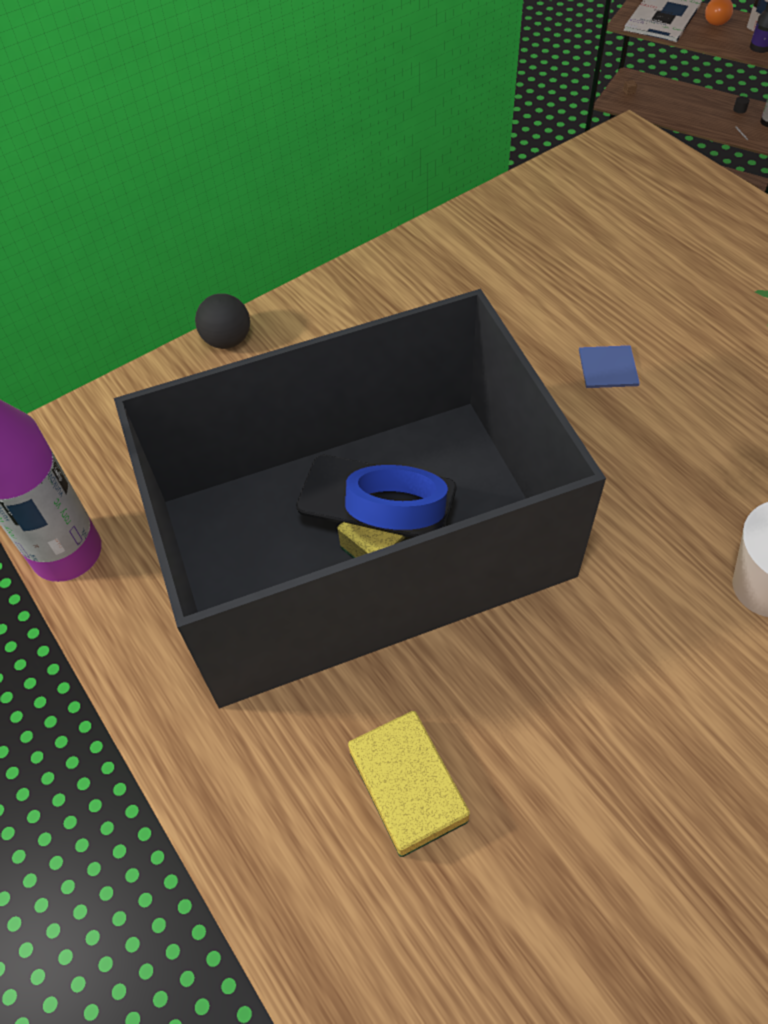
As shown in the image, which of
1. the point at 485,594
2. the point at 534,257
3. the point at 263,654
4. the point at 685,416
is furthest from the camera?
the point at 534,257

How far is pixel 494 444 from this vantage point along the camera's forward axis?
3.272ft

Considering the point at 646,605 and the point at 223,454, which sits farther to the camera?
the point at 223,454

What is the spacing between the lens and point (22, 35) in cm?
102.6

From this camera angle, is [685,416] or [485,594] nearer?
[485,594]

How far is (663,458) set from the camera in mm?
981

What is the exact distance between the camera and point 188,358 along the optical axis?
3.599 feet

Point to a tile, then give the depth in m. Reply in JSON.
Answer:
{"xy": [608, 366], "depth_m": 1.055}

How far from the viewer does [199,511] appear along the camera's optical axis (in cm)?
96.2

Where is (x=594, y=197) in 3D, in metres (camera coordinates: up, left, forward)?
(0.443, -0.296, 1.242)

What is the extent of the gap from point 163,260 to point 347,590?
820mm

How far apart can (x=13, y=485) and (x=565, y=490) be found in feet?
1.596

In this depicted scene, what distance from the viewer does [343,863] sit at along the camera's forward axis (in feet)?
2.472

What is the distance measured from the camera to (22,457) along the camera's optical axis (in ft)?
2.542

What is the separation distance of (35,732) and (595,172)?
1414mm

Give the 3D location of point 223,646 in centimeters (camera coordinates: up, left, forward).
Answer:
(-11.4, 13.6, 74.6)

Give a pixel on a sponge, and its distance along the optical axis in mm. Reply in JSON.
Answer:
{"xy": [408, 783], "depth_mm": 762}

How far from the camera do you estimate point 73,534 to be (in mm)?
881

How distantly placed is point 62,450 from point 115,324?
1.408 feet
